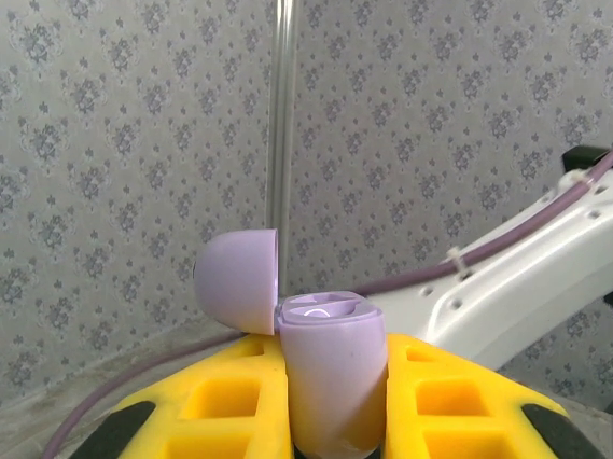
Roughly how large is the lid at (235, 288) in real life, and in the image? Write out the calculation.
Actual span: about 1.9 cm
Edges: (235, 231), (235, 329)
Span in pixels = 329 - 231 = 98 px
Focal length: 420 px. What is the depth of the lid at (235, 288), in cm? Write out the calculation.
Distance from the camera = focal length * actual span / span in pixels = 420 * 1.9 / 98 = 8.1 cm
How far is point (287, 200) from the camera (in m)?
1.011
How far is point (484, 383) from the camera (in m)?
0.068
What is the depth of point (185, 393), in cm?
6.4
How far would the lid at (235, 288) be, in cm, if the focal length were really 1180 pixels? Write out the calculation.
Distance from the camera = focal length * actual span / span in pixels = 1180 * 1.9 / 98 = 22.9 cm
